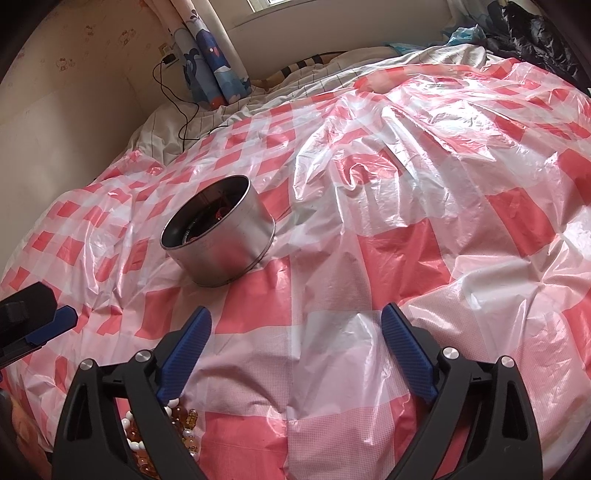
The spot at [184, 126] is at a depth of 27.4 in.
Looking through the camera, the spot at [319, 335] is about 4.3 in away.
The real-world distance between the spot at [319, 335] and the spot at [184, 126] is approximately 35.0 in.
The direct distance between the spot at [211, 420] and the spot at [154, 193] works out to 17.7 in.
